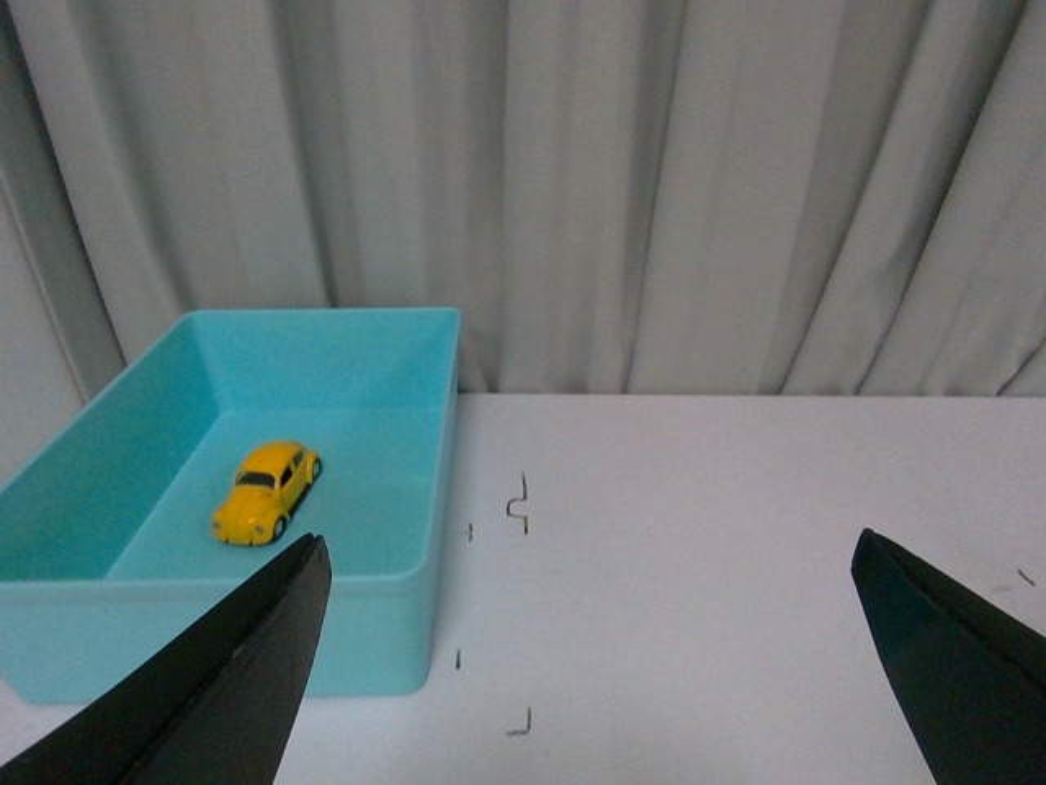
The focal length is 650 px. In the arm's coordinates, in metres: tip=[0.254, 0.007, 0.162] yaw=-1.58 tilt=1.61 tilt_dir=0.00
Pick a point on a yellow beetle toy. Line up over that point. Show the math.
Yellow beetle toy: pixel (267, 491)
Where the gripper would land: below the image
Error right in the image ≈ -0.181 m
Error up in the image ≈ 0.285 m
Image right, in the arm's axes = (cos(yaw), sin(yaw)) = (cos(-1.58), sin(-1.58)) = (-0.009, -1.000)
Image up, in the arm's axes = (-sin(yaw), cos(yaw)) = (1.000, -0.009)
Move = error right × image right + error up × image up = -0.181 × (-0.009, -1.000) + 0.285 × (1.000, -0.009) = (0.287, 0.178) m
Target = tip + move = (0.254, 0.007) + (0.287, 0.178) = (0.541, 0.185) m
Distance to move = √(0.287² + 0.178²) = 0.338 m
Lined up already (within 0.02 m)? 0.338 ≥ 0.02, so no
